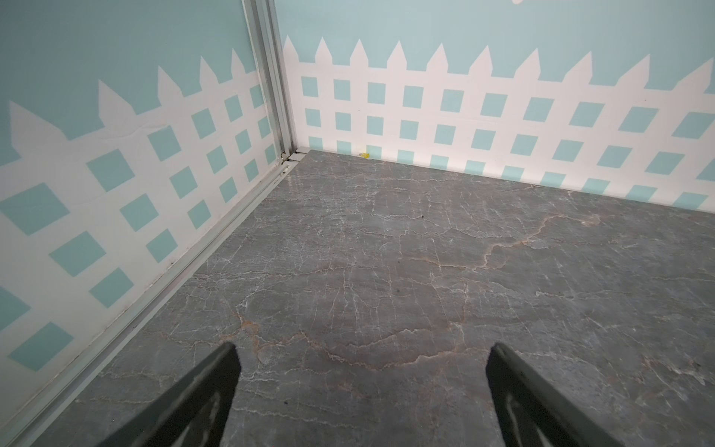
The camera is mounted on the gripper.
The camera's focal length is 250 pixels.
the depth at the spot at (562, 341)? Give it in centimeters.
around 20.8cm
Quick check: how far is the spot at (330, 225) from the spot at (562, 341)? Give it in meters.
around 0.247m
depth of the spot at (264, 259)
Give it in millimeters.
around 273mm
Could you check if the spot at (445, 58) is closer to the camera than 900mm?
yes
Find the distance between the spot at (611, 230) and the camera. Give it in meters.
around 0.305m
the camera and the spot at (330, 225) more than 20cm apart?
yes
